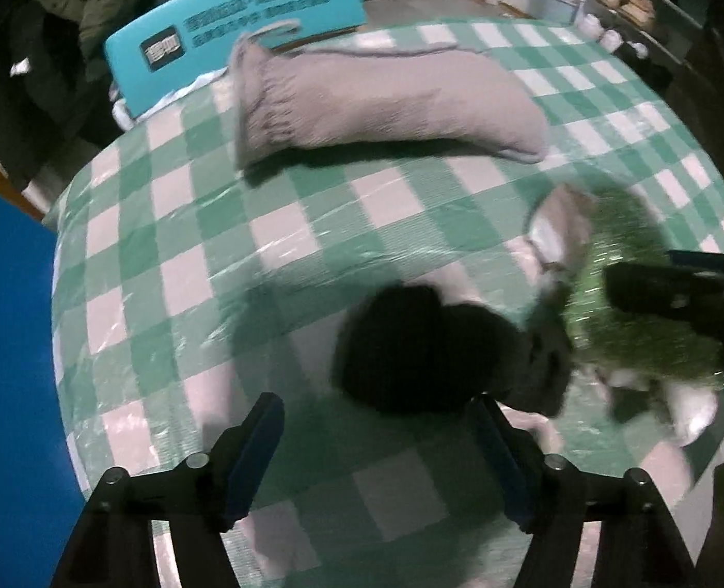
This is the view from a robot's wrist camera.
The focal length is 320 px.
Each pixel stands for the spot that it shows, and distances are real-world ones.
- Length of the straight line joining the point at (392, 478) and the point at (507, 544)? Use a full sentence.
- From the point at (392, 478) to the point at (507, 544) it is 62 mm.
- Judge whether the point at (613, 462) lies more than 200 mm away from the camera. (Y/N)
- N
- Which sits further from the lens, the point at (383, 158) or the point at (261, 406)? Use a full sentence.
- Between the point at (383, 158) and the point at (261, 406), the one that lies farther from the camera is the point at (383, 158).
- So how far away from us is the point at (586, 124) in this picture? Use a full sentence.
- From the viewpoint of this photo, the point at (586, 124) is 183 mm away.
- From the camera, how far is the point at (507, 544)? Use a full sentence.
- In this image, the depth of the point at (507, 544) is roughly 92 mm.
